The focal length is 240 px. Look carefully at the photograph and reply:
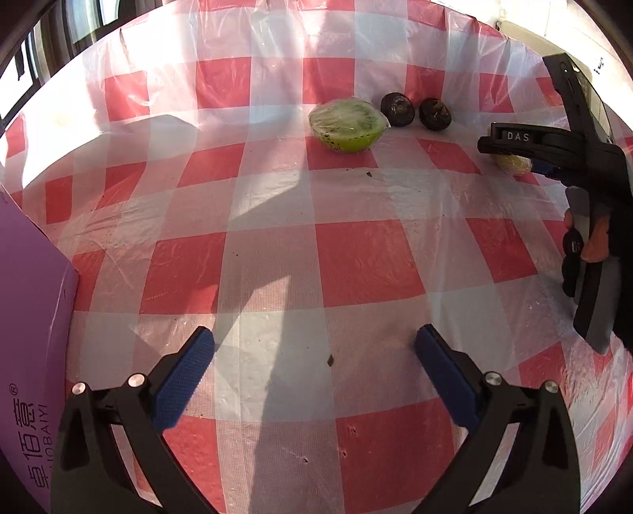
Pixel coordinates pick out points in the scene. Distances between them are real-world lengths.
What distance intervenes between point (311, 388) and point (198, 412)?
2.29 inches

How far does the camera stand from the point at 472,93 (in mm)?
198

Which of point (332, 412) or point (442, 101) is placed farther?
point (442, 101)

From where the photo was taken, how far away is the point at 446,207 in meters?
0.161

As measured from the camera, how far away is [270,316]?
121 mm

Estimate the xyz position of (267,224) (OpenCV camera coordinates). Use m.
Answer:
(-0.030, -0.023, 0.152)

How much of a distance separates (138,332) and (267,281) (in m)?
0.087

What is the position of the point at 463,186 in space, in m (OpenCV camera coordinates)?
(0.127, -0.064, 0.176)

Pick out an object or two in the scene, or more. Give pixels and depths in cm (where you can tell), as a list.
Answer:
- windows (59, 35)
- plastic tablecloth (276, 206): 16.0 cm

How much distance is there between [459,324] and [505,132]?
15.4 centimetres

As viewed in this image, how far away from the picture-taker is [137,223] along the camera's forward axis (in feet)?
0.516

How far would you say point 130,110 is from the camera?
16.5cm

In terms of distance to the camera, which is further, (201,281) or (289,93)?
(289,93)

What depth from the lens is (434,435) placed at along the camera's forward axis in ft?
0.278

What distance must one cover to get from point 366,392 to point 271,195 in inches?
5.42

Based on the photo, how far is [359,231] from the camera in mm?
148

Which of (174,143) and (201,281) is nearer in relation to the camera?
(201,281)

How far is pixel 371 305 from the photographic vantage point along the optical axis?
0.403ft
